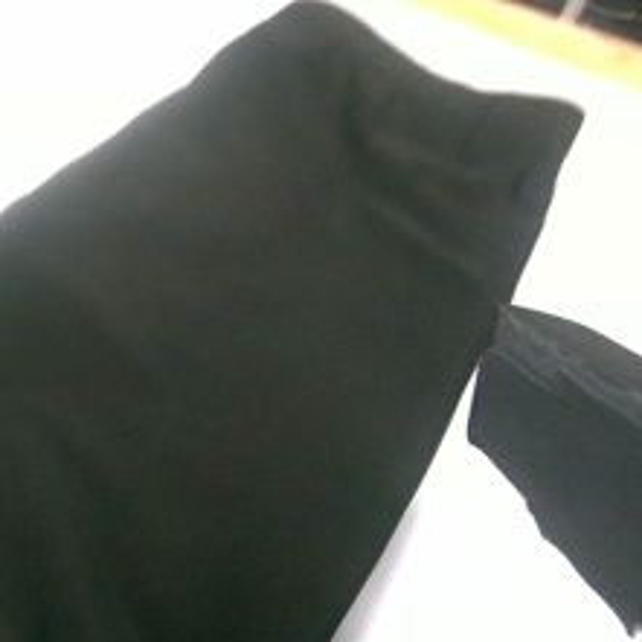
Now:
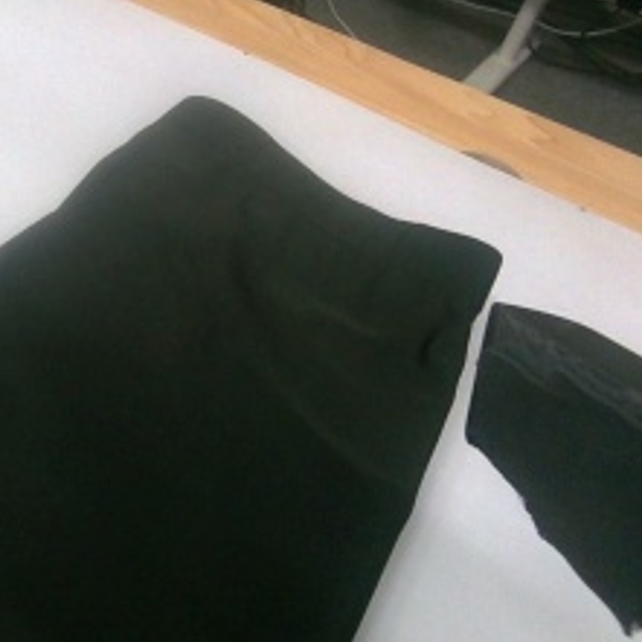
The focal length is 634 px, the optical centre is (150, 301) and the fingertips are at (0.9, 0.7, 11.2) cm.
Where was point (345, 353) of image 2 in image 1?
[446, 191]
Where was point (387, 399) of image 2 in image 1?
[485, 224]
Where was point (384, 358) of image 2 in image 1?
[483, 195]
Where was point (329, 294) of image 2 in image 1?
[429, 148]
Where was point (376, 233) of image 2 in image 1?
[468, 102]
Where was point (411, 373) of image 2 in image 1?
[506, 205]
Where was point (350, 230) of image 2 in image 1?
[444, 100]
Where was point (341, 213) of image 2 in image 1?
[436, 87]
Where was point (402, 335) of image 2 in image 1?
[496, 178]
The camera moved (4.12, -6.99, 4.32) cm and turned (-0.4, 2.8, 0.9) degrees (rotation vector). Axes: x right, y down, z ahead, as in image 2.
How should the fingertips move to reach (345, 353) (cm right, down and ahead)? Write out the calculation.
Same point in image 1: (446, 191)
Lens distortion: small
Corrected for the turn = (446, 191) rotated by (0.4, -2.8, -0.9) degrees = (408, 185)
Shift in y = 185 − 353 = -168 px
Pixels from centre = 185 − 301 = -116 px
Depth = (focal length × move down − pixels from centre × move ahead) ÷ shift = (634 × (-6.99) − (-116) × 4.32) ÷ (-168) = (-4431.66 − (-501.12)) ÷ (-168) = -3930.54 ÷ (-168) = 23.4 cm
Right of the camera = (x − centre x) × depth ÷ focal length = (345 − 150) × 23.4 ÷ 634 = 7.2 cm
Down from the camera = (y − centre y) × depth ÷ focal length = (353 − 301) × 23.4 ÷ 634 = 1.9 cm
From the fingertips = (right, down, depth) − fingertips = (7.2, 1.9, 23.4) − (0.9, 0.7, 11.2) = (6.3, 1.2, 12.2) cm
Between the fingers? no
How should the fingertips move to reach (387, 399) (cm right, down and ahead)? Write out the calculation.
Same point in image 1: (485, 224)
Lens distortion: small
Corrected for the turn = (485, 224) rotated by (0.4, -2.8, -0.9) degrees = (445, 217)
Shift in y = 217 − 399 = -182 px
Pixels from centre = 217 − 301 = -84 px
Depth = (focal length × move down − pixels from centre × move ahead) ÷ shift = (634 × (-6.99) − (-84) × 4.32) ÷ (-182) = (-4431.66 − (-362.88)) ÷ (-182) = -4068.78 ÷ (-182) = 22.4 cm
Right of the camera = (x − centre x) × depth ÷ focal length = (387 − 150) × 22.4 ÷ 634 = 8.4 cm
Down from the camera = (y − centre y) × depth ÷ focal length = (399 − 301) × 22.4 ÷ 634 = 3.5 cm
From the fingertips = (right, down, depth) − fingertips = (8.4, 3.5, 22.4) − (0.9, 0.7, 11.2) = (7.5, 2.8, 11.2) cm
Between the fingers? no
